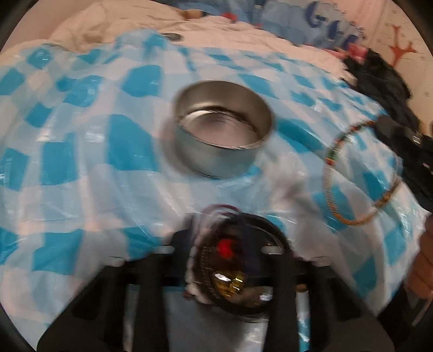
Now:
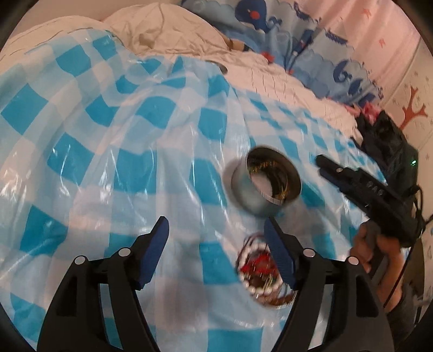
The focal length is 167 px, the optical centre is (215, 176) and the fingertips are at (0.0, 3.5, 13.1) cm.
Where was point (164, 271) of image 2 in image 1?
[82, 273]
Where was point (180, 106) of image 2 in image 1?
[106, 77]
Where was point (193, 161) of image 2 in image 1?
[113, 126]
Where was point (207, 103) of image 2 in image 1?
[139, 64]
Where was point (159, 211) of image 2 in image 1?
[81, 198]
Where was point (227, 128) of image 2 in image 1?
[163, 79]
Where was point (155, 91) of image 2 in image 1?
[86, 74]
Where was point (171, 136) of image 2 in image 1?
[91, 110]
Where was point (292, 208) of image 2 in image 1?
[270, 156]
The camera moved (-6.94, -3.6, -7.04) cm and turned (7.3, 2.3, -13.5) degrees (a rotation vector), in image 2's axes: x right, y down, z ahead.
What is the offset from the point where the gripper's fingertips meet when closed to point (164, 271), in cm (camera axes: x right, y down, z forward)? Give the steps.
Same point in image 1: (82, 273)
Lens distortion: too large to triangulate
Depth ≈ 13.8 cm
Right of the camera ≈ -4.9 cm
Down from the camera ≈ 9.3 cm
Offset = (right, down, depth) − fingertips = (-4.9, 9.3, 13.8) − (0.0, 3.5, 13.1) = (-4.9, 5.8, 0.7) cm
Between the fingers? no
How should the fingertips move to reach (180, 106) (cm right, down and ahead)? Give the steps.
Same point in image 1: (106, 77)
Lens distortion: too large to triangulate
Depth ≈ 25.1 cm
Right of the camera ≈ -5.7 cm
Down from the camera ≈ -11.3 cm
Offset = (right, down, depth) − fingertips = (-5.7, -11.3, 25.1) − (0.0, 3.5, 13.1) = (-5.7, -14.8, 12.0) cm
Between the fingers? no
